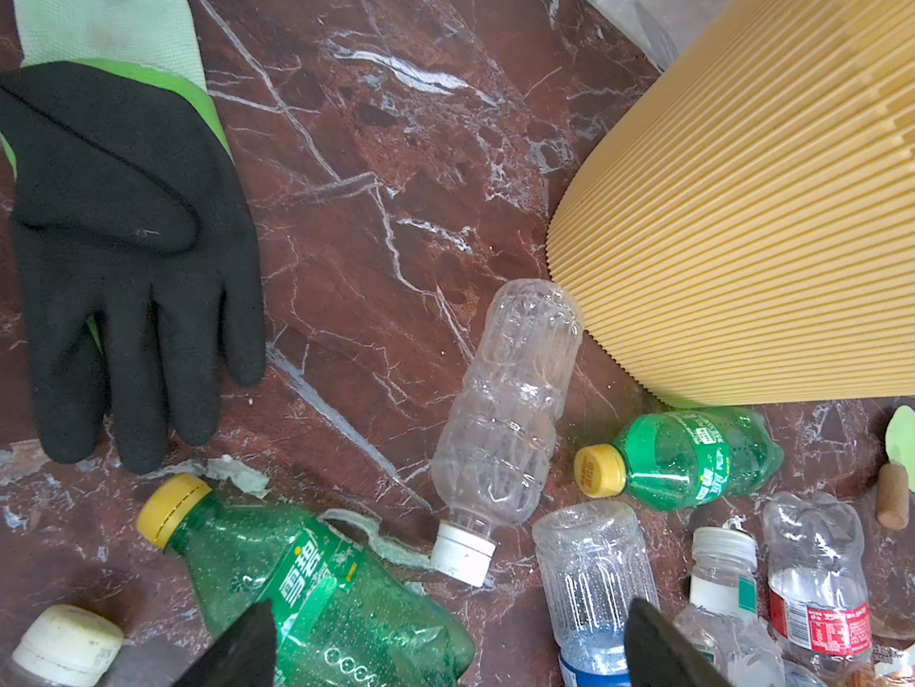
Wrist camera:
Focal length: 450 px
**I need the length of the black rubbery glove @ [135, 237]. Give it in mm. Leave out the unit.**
183

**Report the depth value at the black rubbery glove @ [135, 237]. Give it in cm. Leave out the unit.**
21.3

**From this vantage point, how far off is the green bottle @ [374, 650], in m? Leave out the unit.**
0.189

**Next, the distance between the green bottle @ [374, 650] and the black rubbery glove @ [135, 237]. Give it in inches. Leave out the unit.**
8.2

